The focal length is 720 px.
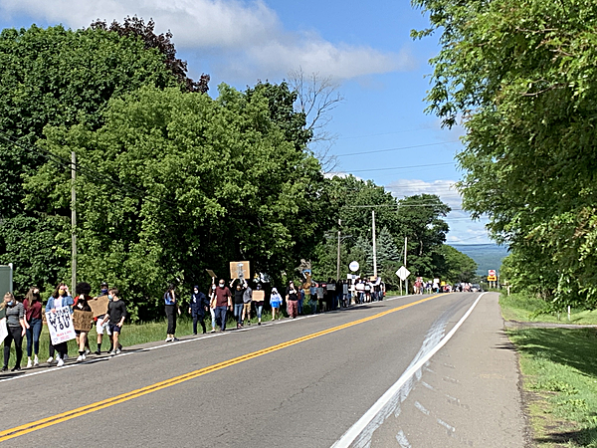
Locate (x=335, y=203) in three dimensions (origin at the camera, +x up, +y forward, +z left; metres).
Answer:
(1.25, 44.28, -2.28)

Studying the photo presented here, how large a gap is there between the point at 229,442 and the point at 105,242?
86.2 feet

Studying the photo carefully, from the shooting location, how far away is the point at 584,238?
28.2ft

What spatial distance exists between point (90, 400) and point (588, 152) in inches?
309

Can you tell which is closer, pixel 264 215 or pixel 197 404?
pixel 197 404

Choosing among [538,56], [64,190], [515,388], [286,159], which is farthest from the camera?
[286,159]

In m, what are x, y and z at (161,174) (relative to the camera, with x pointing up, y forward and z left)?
(2.05, 30.17, 5.70)

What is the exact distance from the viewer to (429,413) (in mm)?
9734

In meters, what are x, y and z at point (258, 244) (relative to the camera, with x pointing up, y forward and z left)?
(-1.04, 36.78, 2.05)

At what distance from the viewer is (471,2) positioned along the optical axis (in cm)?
1517

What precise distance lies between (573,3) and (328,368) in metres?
8.57

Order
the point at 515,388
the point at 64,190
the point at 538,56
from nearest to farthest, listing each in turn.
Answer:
the point at 538,56 < the point at 515,388 < the point at 64,190

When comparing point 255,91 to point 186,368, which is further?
point 255,91

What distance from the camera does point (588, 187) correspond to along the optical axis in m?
9.14

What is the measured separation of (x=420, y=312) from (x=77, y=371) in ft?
83.4

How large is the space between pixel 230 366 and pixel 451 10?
9095 mm

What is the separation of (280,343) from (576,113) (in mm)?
12179

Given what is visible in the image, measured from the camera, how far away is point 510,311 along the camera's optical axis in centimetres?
4284

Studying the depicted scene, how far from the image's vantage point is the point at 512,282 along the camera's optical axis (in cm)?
1902

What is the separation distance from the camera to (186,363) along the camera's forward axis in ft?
50.2

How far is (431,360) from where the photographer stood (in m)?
15.8

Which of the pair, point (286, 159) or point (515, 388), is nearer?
point (515, 388)

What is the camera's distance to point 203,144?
32344mm
